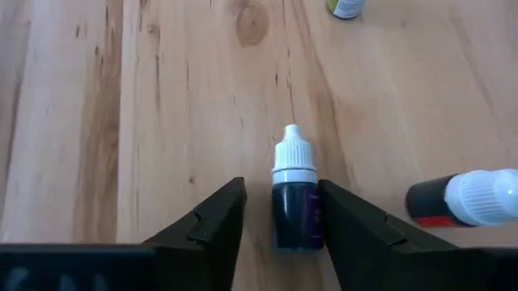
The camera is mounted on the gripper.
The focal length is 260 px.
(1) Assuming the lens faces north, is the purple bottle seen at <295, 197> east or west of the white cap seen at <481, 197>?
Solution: west
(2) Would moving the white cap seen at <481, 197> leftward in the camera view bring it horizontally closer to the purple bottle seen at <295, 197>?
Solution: yes
